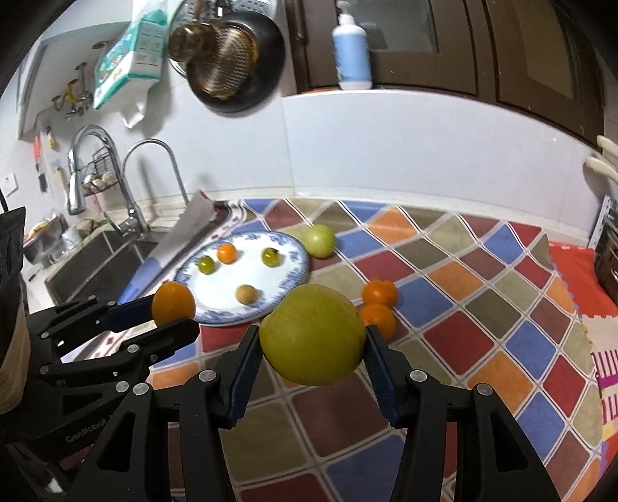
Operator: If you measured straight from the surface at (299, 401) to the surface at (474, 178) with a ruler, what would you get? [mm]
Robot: 434 mm.
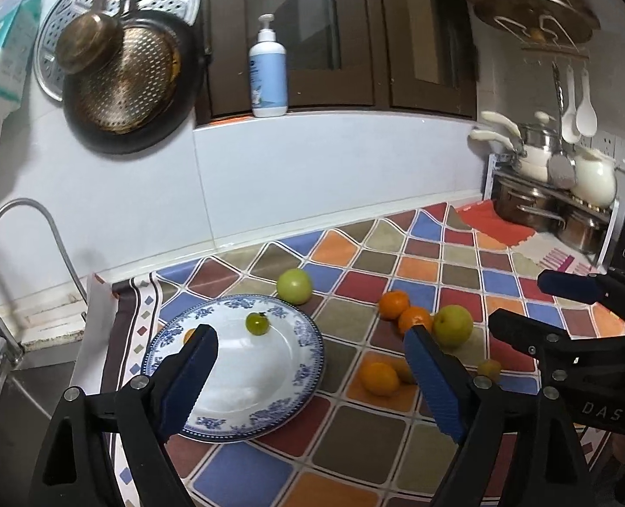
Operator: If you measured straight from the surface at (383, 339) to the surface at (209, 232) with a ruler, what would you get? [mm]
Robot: 317 mm.
